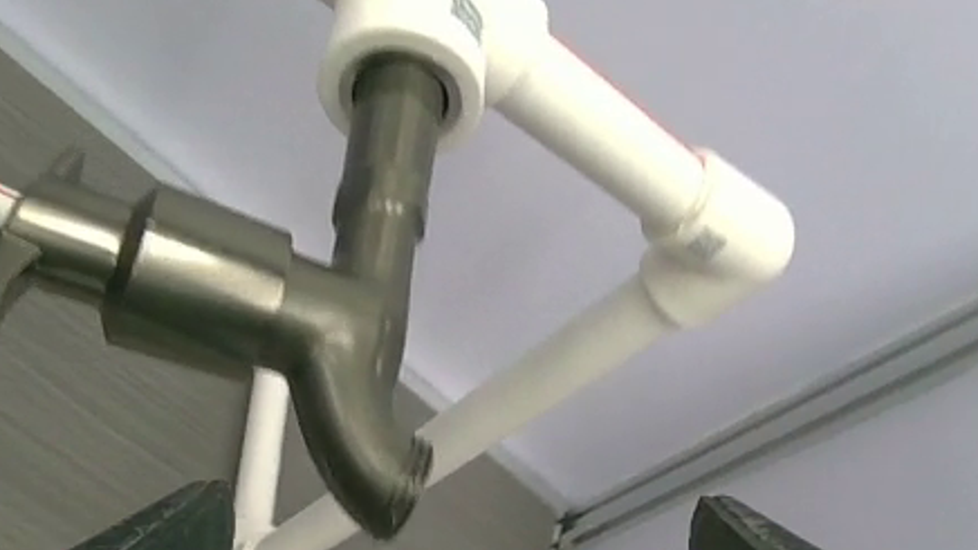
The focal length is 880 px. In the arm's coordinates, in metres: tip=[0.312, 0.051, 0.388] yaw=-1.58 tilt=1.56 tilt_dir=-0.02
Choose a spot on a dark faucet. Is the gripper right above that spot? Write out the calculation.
Dark faucet: pixel (196, 281)
Going straight down, the gripper lands at: (417, 534)
Offset right in the image ≈ -0.049 m
Offset up in the image ≈ 0.031 m
Image right, in the arm's axes = (cos(yaw), sin(yaw)) = (cos(-1.58), sin(-1.58)) = (-0.009, -1.000)
Image up, in the arm's axes = (-sin(yaw), cos(yaw)) = (1.000, -0.009)
Move = offset right × image right + offset up × image up = -0.049 × (-0.009, -1.000) + 0.031 × (1.000, -0.009) = (0.031, 0.049) m
New position = tip + move = (0.312, 0.051) + (0.031, 0.049) = (0.343, 0.100) m
Distance to move = √(0.031² + 0.049²) = 0.058 m
Lined up (within 0.02 m)? 0.058 ≥ 0.02, so no
